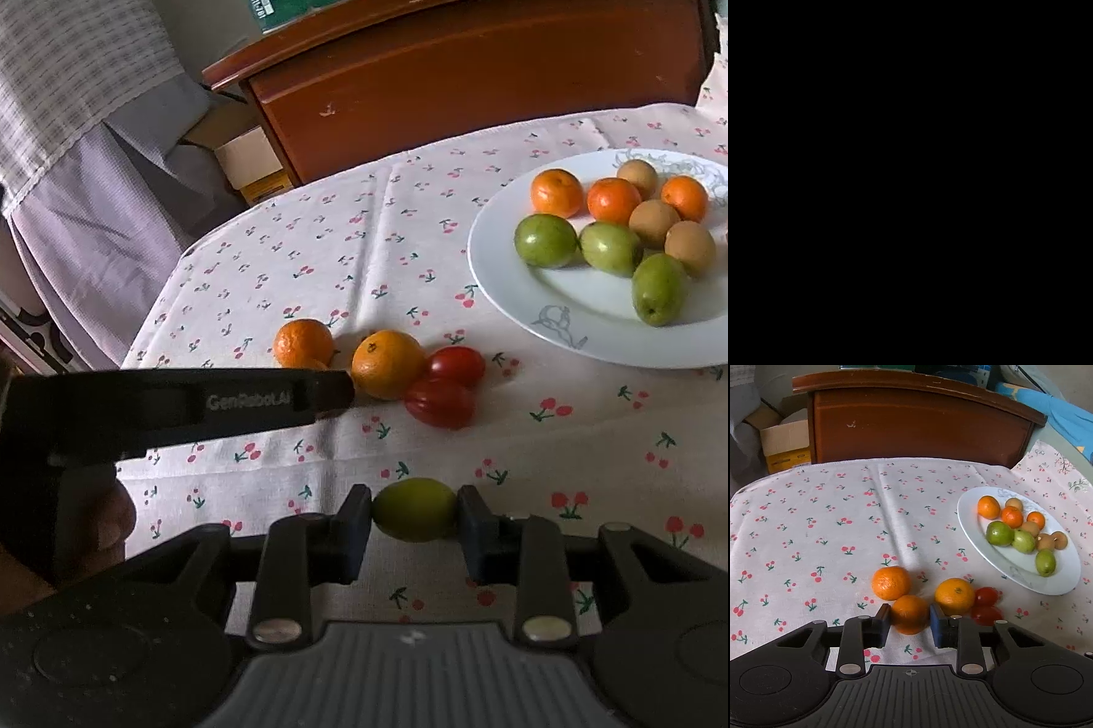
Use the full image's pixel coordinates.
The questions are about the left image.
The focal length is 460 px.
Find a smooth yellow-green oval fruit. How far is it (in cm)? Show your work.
Pixel: (415, 509)
Opposite edges: (414, 477), (414, 542)
Size in the image = 542 − 477 = 65 px
Physical size ≈ 2.0 cm
Depth = focal length × physical size / size in the image = 460 × 2.0 / 65 = 14.2 cm
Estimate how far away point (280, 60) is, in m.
0.315
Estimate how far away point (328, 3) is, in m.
0.275
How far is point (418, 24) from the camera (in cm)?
29.5
